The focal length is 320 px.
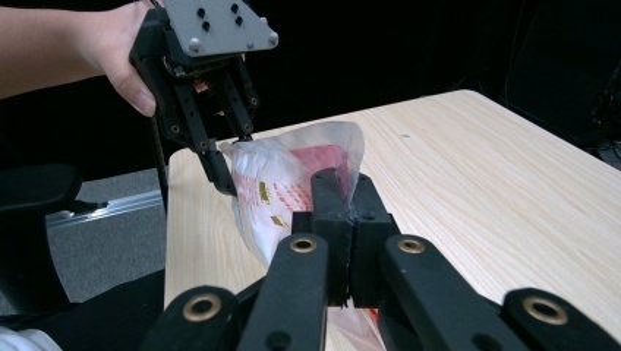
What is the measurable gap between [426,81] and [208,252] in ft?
4.72

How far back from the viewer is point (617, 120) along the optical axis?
4.517 ft

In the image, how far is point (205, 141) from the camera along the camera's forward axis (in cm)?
23.3

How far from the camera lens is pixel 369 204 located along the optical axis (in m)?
0.09

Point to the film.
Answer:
[270, 182]

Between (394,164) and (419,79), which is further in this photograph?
(419,79)

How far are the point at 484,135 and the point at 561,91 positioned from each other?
1090mm

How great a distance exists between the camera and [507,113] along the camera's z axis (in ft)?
1.84

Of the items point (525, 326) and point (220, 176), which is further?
point (220, 176)

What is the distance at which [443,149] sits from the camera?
49.0cm

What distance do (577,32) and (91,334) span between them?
162.5 cm

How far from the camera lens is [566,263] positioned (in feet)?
1.07

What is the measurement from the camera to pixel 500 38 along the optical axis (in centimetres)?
127.0

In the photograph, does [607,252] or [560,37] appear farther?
[560,37]

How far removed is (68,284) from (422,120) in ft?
3.97

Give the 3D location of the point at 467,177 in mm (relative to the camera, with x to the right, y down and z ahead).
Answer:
(217, 3, 437)

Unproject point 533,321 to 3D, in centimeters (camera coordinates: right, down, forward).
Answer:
(3.7, 2.4, 5.2)

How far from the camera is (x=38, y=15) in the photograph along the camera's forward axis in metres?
0.26
